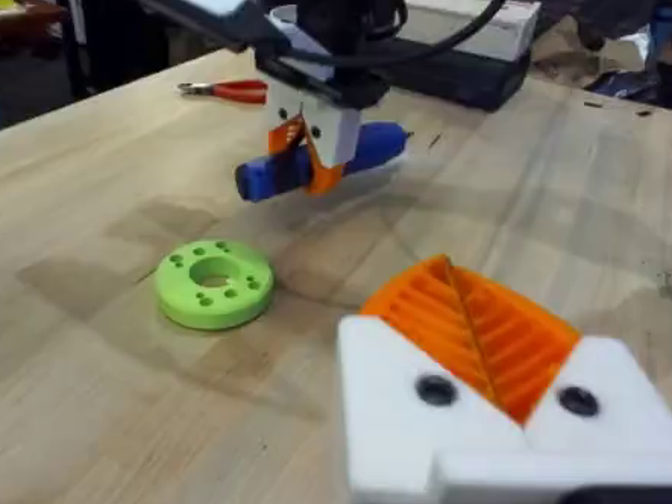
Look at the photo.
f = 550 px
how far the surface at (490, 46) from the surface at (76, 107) 563 mm
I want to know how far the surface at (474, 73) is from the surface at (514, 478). 760 mm
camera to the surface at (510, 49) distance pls 775 mm
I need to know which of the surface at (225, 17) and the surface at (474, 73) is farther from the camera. the surface at (474, 73)
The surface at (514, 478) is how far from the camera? 86 mm
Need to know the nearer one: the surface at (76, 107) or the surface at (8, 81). the surface at (76, 107)
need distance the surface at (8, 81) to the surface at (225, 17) 3371 mm
